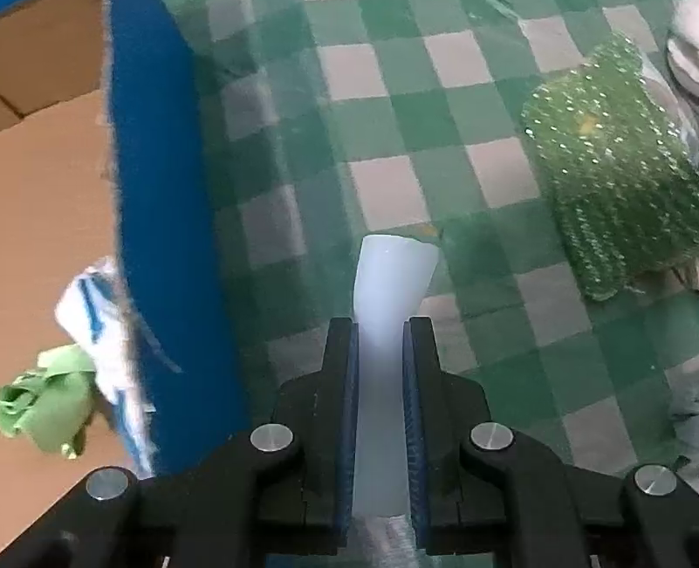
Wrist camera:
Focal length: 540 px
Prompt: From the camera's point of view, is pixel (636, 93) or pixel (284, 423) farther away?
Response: pixel (636, 93)

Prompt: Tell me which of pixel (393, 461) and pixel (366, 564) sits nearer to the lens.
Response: pixel (393, 461)

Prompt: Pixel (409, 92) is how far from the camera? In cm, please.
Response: 26

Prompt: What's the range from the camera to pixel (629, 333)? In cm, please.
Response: 23

